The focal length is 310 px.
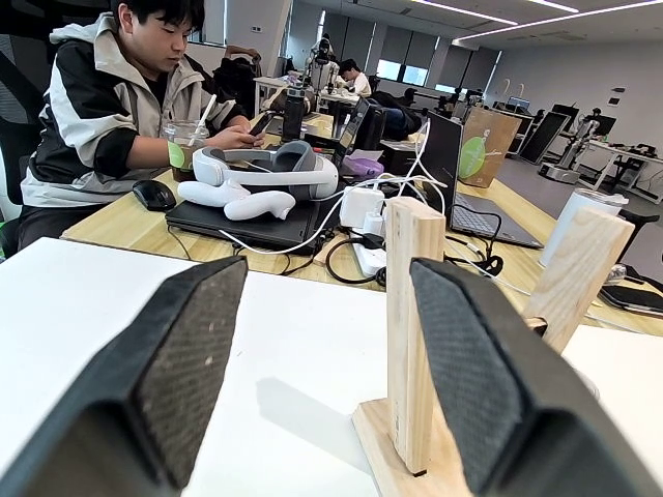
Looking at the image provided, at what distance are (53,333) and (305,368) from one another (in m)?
0.268

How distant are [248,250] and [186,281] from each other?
0.484 m

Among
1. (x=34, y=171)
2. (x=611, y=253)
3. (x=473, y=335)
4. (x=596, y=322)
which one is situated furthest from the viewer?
(x=34, y=171)

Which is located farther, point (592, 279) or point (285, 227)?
point (285, 227)

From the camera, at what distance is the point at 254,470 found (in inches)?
10.03

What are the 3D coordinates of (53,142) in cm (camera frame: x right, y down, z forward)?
(-75.0, -31.0, 85.2)

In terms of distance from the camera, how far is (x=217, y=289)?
7.9cm

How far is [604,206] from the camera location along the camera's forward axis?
61.0cm

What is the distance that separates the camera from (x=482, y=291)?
0.068 metres

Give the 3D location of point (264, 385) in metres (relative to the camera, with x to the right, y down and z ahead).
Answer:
(-0.066, 0.133, 0.323)

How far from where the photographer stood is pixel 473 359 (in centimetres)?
6.2

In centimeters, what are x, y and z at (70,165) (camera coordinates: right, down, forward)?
(-68.8, -24.3, 83.9)

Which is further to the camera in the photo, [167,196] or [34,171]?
[34,171]

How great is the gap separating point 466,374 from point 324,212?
2.050ft

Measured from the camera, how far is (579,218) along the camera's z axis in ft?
0.725

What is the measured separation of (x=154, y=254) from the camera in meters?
0.491

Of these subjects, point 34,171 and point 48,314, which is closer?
point 48,314

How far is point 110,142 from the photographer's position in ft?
2.570

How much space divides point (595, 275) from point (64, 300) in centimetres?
51.9

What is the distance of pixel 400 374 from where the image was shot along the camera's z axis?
7.66 inches

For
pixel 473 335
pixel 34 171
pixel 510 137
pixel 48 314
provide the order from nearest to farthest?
pixel 473 335
pixel 48 314
pixel 34 171
pixel 510 137

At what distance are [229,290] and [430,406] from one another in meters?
0.164
